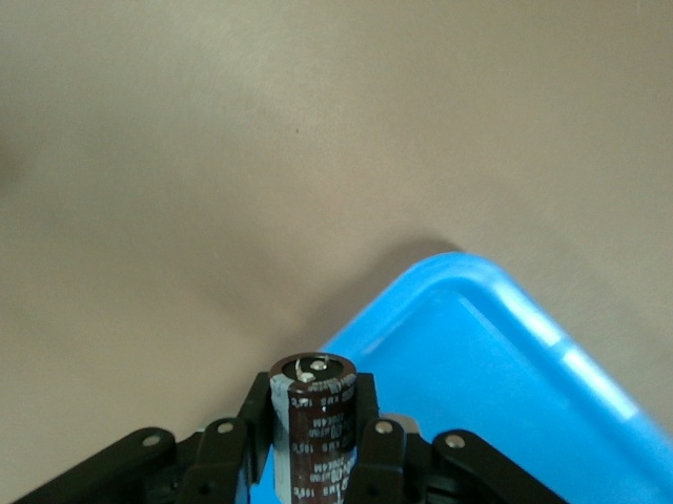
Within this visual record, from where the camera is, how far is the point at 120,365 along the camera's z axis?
0.26 meters

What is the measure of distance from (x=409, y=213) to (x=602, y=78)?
12.8cm

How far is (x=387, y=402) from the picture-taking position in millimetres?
248

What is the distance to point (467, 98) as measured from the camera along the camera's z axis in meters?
0.23

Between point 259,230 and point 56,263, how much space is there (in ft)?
0.45

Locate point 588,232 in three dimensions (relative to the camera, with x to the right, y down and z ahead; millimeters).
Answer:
(141, -14, 230)

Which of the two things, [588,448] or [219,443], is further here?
[588,448]

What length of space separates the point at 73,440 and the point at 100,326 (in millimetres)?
83

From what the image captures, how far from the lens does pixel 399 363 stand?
0.803 feet

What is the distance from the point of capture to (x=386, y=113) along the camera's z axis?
234 mm

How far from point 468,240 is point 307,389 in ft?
0.48

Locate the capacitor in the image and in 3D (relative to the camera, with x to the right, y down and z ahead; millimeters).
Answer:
(312, 420), at (-9, 52, 129)

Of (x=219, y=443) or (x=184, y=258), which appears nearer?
(x=219, y=443)

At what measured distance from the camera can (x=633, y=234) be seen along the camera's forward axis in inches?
8.98

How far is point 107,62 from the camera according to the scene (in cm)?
24.5

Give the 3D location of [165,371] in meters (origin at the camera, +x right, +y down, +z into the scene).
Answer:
(-0.112, 0.074, 0.261)

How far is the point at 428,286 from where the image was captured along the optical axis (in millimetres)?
209

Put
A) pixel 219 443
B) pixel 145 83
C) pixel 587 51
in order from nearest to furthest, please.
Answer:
pixel 219 443 → pixel 587 51 → pixel 145 83
